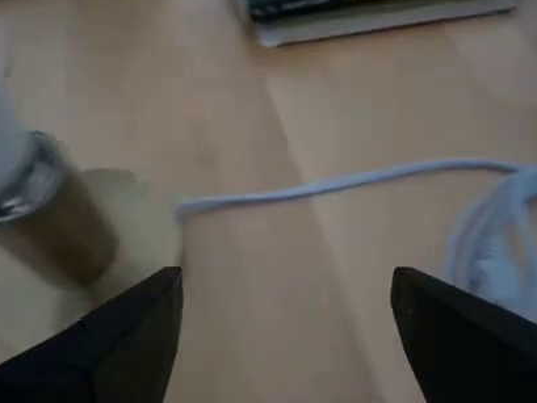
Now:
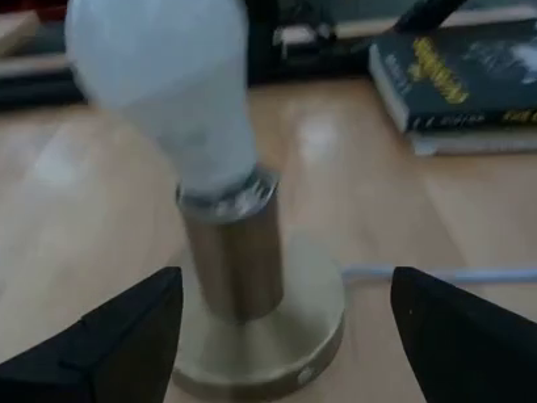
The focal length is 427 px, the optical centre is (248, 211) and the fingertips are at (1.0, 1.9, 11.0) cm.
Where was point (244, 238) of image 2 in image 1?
[52, 220]
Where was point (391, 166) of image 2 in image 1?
[237, 65]
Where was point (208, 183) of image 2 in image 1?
out of view
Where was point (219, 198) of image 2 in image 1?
[4, 196]
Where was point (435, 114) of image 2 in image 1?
[275, 1]
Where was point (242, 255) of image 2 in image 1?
[59, 232]
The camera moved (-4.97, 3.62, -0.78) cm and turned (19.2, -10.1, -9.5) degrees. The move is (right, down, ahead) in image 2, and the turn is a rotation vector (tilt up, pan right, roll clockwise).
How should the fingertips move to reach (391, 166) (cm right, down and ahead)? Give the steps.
In image 1: (237, 65)
Lens distortion: small
Corrected for the turn = (237, 65) rotated by (-19.2, 10.1, 9.5) degrees = (323, 219)
Disparity in x = 323 - 391 = -68 px
Pixels from centre = 323 - 248 = 75 px
Depth = (focal length * move right - pixels from centre * move ahead) / disparity = (427 * (-4.97) - 75 * (-0.78)) / (-68) = (-2122.19 - (-58.5)) / (-68) = -2063.69 / (-68) = 30.3 cm
Right of the camera = (x - centre x) * depth / focal length = (391 - 248) * 30.3 / 427 = 10.1 cm
Down from the camera = (y - centre y) * depth / focal length = (166 - 211) * 30.3 / 427 = -3.2 cm
Offset = (right, down, depth) - fingertips = (10.1, -3.2, 30.3) - (1.0, 1.9, 11.0) = (9.1, -5.1, 19.3) cm
Would the fingertips close on that exact spot? no
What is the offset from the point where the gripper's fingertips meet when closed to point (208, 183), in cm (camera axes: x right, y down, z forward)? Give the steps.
In image 1: out of view, so can't triangulate
Estimated depth ~ 14.7 cm
Right of the camera = (x - centre x) * depth / focal length = (208 - 248) * 14.7 / 427 = -1.4 cm
Down from the camera = (y - centre y) * depth / focal length = (183 - 211) * 14.7 / 427 = -1.0 cm
Offset = (right, down, depth) - fingertips = (-1.4, -1.0, 14.7) - (1.0, 1.9, 11.0) = (-2.4, -2.9, 3.7) cm
Would the fingertips close on that exact spot? no
